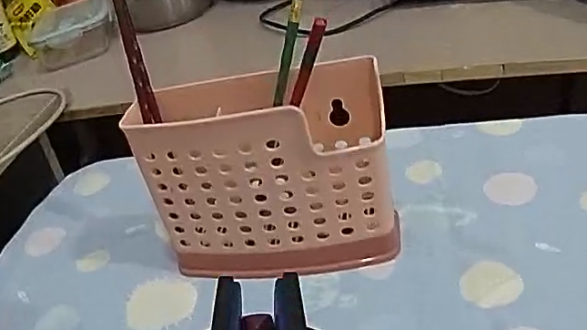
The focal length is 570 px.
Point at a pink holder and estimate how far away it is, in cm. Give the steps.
Position in the image: (266, 173)
Edges: (151, 194), (387, 157)
Apparent size = sqrt((387 - 151)^2 + (194 - 157)^2) = 239 px
Real size: about 18.2 cm
Depth = focal length * real size / apparent size = 570 * 18.2 / 239 = 43.4 cm
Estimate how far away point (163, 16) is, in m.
0.932
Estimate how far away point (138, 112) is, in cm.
43.8
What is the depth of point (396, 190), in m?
0.501
